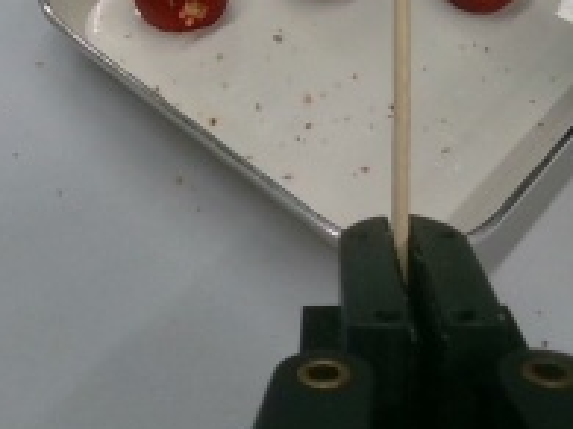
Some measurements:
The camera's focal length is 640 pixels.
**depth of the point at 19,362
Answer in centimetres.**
I'd estimate 14.3 centimetres.

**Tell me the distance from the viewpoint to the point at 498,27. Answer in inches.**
It's roughly 8.0 inches from the lens.

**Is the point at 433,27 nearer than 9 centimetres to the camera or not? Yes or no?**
no

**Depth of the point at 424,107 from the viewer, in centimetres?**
Approximately 18.3 centimetres.

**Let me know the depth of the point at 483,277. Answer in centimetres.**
About 8.1 centimetres.

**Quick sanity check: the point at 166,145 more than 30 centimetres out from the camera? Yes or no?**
no

